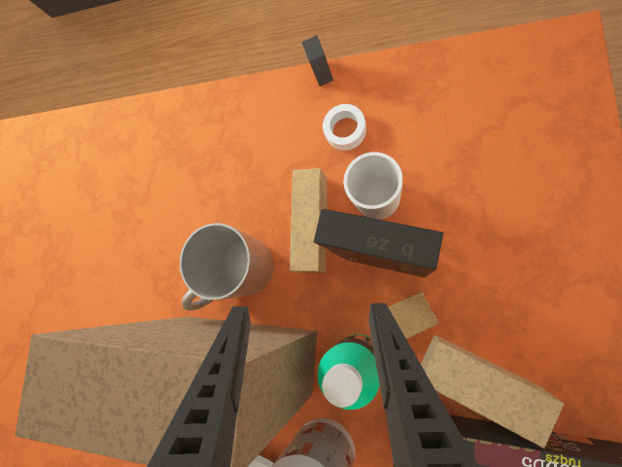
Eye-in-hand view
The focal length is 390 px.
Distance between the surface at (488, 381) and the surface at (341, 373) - 0.134 m
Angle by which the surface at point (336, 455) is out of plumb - 0 degrees
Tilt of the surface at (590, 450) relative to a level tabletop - 90 degrees
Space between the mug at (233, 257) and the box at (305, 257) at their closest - 0.028 m
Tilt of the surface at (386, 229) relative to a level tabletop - 0 degrees
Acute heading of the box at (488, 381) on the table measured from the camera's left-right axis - 26 degrees
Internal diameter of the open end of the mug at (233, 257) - 0.072 m
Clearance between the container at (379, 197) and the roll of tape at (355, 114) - 0.041 m
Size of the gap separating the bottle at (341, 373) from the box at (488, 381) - 0.034 m
